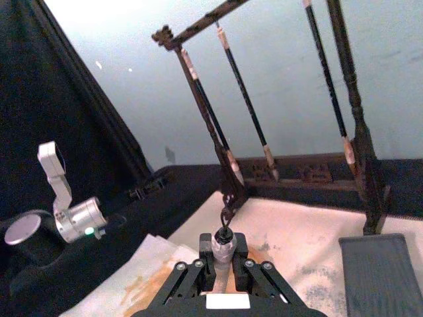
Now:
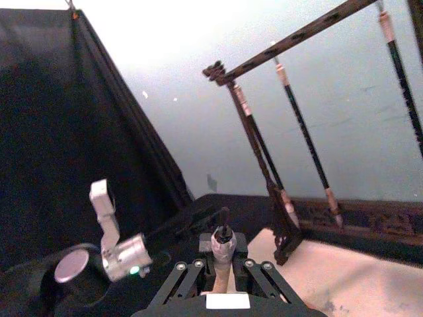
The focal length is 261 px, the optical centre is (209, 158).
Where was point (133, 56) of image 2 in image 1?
[82, 22]
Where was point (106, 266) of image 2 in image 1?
[59, 228]
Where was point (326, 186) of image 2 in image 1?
[264, 143]
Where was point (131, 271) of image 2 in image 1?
[86, 232]
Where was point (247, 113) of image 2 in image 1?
[194, 78]
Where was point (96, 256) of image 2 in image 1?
[48, 220]
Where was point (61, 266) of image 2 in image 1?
[11, 230]
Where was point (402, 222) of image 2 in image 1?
[323, 170]
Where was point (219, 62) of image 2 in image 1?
[166, 26]
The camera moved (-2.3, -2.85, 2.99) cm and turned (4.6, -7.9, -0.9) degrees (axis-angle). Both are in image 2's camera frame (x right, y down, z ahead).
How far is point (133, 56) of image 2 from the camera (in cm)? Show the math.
Match in image 1: (82, 22)
Lens distortion: small
Corrected for the turn = (82, 22) rotated by (-4.6, 7.9, 0.9) degrees = (129, 52)
Parallax in x = 129 − 133 = -4 px, too small to triangulate
Depth by eye ≈ 92.7 cm
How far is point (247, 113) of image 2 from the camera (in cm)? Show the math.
Match in image 1: (194, 78)
Lens distortion: small
Corrected for the turn = (194, 78) rotated by (-4.6, 7.9, 0.9) degrees = (231, 100)
Parallax in x = 231 − 247 = -16 px
Pixels from centre = 231 − 209 = 22 px
Depth = (focal length × move right − pixels from centre × move ahead) / parallax = (261 × (-2.3) − 22 × 2.99) / (-16) = (-600.3 − 65.78) / (-16) = -666.08 / (-16) = 41.6 cm
